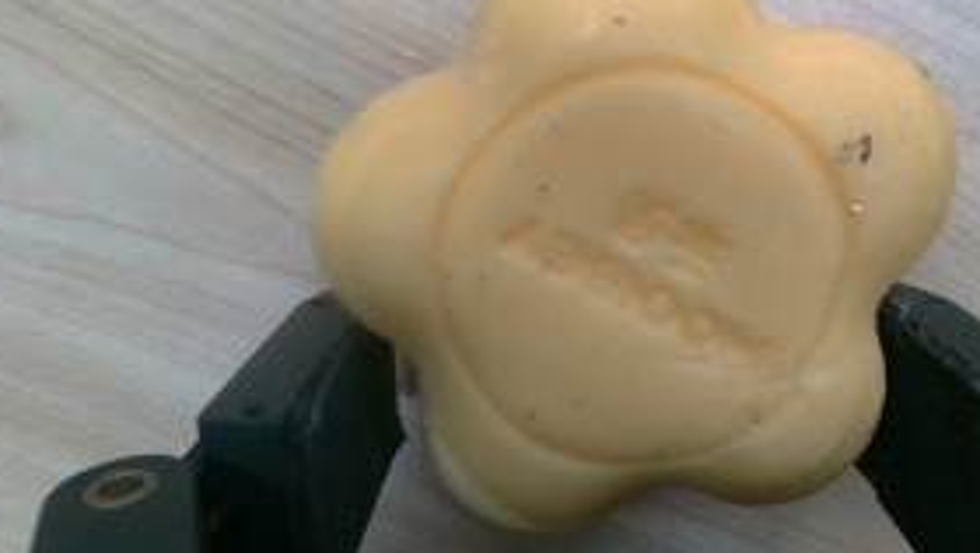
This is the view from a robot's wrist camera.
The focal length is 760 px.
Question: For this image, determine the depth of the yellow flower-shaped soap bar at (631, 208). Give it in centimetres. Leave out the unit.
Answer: 6.1

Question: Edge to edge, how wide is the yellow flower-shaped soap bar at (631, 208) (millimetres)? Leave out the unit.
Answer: 51

